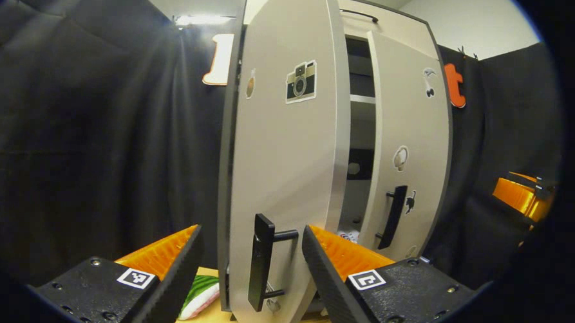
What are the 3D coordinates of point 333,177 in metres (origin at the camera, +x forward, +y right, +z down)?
(0.134, 0.030, 0.013)

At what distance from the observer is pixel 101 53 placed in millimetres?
317

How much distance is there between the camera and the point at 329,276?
3.36 inches

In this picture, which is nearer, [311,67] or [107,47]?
[311,67]

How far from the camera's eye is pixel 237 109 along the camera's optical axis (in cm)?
34.3

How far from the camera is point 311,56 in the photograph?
0.491 ft

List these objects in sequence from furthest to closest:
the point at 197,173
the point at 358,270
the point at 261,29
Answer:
the point at 197,173 > the point at 261,29 > the point at 358,270

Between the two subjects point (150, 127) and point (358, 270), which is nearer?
point (358, 270)

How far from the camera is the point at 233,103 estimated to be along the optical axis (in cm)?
33.7

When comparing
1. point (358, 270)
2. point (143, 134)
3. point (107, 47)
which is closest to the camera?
point (358, 270)

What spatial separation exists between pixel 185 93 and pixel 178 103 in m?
0.062

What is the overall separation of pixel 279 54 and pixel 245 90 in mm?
125

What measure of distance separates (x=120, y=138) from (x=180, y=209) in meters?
0.484

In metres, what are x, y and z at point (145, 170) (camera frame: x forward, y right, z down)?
(0.713, -0.585, 0.060)

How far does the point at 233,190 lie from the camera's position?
0.353m

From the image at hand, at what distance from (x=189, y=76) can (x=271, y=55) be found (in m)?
0.773

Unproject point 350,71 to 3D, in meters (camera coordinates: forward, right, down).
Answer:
(0.593, 0.218, -0.326)

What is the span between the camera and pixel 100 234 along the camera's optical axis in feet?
1.383

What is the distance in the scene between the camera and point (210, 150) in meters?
0.846

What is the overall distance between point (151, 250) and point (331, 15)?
0.731ft

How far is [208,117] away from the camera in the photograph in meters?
0.827

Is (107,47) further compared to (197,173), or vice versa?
(197,173)

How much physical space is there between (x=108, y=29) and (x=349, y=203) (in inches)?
39.99
